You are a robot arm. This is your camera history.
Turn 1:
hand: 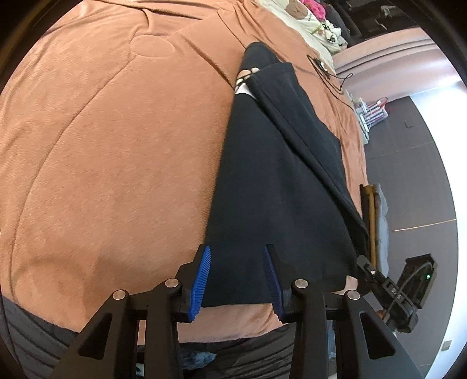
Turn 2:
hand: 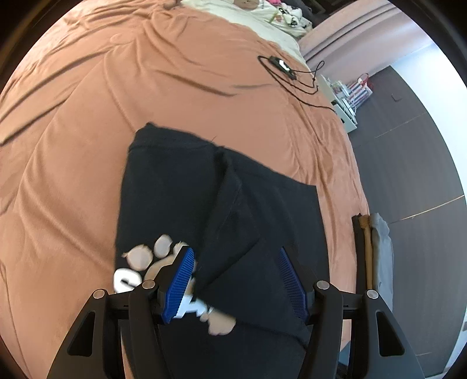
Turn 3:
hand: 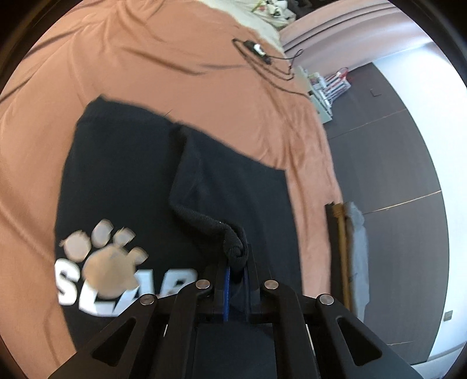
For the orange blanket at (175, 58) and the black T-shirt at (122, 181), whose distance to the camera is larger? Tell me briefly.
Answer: The orange blanket, I'd say.
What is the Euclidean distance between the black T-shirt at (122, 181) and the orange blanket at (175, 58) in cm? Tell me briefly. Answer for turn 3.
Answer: About 22.7 centimetres.
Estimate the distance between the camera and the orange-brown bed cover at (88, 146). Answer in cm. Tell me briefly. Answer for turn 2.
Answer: 12.9 centimetres or so.
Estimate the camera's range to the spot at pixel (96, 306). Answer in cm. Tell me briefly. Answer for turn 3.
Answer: Looks like 7.7 centimetres.
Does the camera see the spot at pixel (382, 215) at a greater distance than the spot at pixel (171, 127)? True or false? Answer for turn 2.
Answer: true
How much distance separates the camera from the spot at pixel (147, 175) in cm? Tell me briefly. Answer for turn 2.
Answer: The camera is 13.9 centimetres from the spot at pixel (147, 175).
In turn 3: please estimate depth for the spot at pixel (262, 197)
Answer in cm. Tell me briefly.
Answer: It's roughly 22.6 centimetres from the lens.
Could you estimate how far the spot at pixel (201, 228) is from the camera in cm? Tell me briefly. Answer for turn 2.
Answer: Its depth is about 15.7 centimetres.
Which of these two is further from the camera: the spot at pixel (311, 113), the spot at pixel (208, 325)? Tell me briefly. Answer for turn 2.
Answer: That's the spot at pixel (311, 113).
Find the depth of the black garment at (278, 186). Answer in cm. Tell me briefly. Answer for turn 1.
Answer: Close to 17.2 centimetres.
